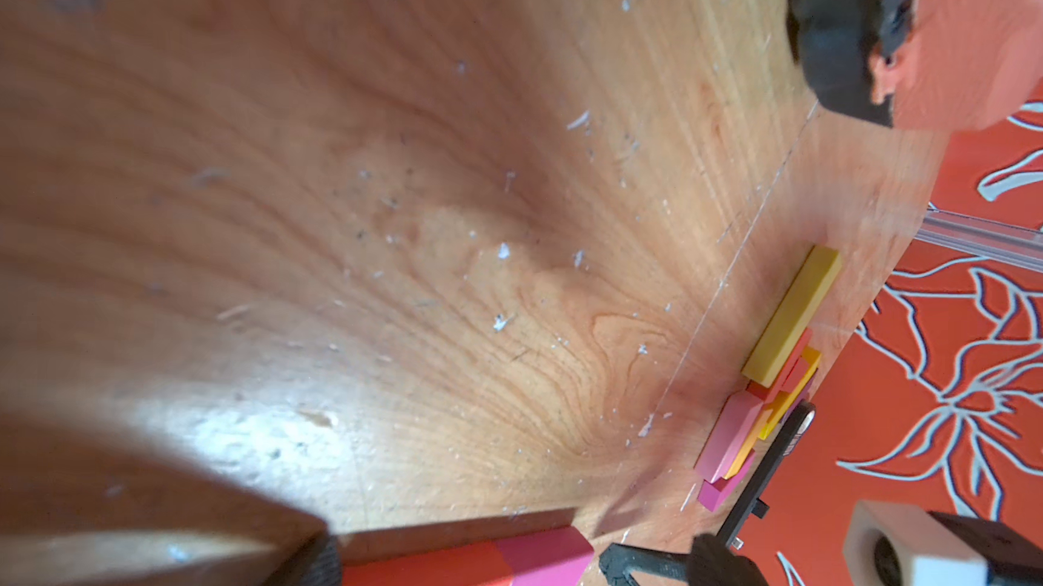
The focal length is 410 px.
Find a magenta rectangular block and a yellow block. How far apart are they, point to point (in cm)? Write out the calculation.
Magenta rectangular block: at (742, 407), depth ≈ 27.3 cm
Yellow block: at (823, 263), depth ≈ 25.2 cm
Gap across the image ≈ 9.5 cm
Depth gap = 27.3 − 25.2 = 2.1 cm
Total distance = √(gap across the image² + depth gap²) = √(9.5² + 2.1²) = 9.7 cm
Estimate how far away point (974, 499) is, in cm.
53.0
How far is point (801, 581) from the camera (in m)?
0.620
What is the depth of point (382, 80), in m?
0.061
